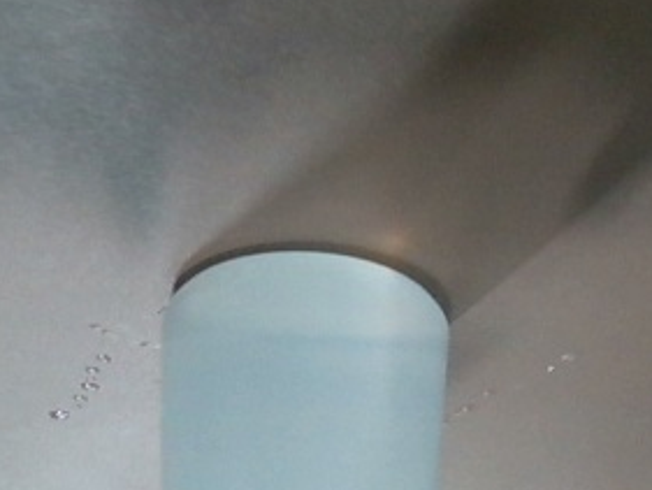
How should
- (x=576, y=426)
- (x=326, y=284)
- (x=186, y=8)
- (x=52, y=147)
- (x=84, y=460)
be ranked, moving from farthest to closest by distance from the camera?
(x=84, y=460) > (x=576, y=426) > (x=326, y=284) > (x=52, y=147) > (x=186, y=8)

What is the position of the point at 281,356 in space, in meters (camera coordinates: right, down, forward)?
(-0.010, 0.024, 0.199)

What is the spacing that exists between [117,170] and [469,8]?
0.265ft

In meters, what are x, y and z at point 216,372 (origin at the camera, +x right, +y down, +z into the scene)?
(-0.025, 0.029, 0.207)

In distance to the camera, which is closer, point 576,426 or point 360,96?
point 360,96

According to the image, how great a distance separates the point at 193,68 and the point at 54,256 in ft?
0.260

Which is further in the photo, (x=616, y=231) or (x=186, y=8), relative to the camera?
(x=616, y=231)

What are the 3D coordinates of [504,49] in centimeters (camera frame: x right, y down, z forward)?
(3.0, -3.3, 14.9)

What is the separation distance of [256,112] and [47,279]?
87 millimetres

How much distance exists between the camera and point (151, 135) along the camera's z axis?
173 mm

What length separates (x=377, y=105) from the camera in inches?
6.41

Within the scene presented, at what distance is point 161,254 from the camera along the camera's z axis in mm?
213

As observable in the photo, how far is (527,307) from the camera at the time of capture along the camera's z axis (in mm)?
230

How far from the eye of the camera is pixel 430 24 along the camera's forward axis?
145 millimetres

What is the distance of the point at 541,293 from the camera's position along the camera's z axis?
0.733ft

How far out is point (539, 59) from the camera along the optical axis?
0.151m

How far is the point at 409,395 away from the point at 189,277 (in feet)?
0.200

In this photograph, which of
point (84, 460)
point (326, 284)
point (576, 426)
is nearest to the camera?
point (326, 284)

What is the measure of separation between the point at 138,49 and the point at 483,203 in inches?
3.10

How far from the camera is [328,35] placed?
148 millimetres

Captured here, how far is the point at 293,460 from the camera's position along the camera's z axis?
0.626 feet

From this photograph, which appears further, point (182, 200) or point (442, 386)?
point (442, 386)
